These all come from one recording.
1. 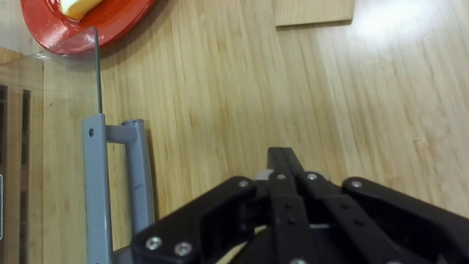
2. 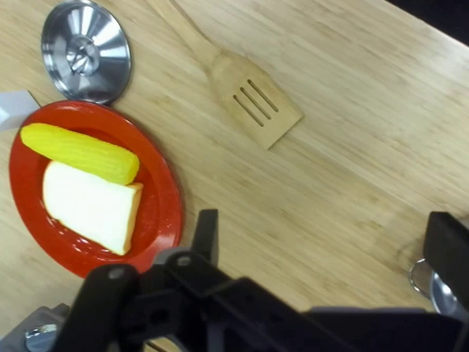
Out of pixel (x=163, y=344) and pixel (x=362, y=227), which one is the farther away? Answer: pixel (x=163, y=344)
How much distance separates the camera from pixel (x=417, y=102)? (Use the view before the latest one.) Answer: approx. 17.6 cm
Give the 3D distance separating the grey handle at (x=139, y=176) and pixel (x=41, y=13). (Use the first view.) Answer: approx. 26.0 cm
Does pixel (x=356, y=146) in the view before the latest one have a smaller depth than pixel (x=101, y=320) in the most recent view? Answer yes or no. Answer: no
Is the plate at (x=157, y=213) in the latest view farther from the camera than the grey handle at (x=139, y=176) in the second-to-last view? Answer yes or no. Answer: yes
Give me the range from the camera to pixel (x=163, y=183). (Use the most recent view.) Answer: approx. 46.7 cm
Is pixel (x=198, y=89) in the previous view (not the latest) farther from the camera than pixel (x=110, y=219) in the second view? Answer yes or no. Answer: no
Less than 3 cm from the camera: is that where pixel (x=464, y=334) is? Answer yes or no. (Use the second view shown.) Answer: no
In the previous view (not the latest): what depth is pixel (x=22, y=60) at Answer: approx. 33.5 cm
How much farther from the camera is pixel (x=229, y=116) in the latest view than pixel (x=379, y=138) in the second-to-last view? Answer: 24.7 cm
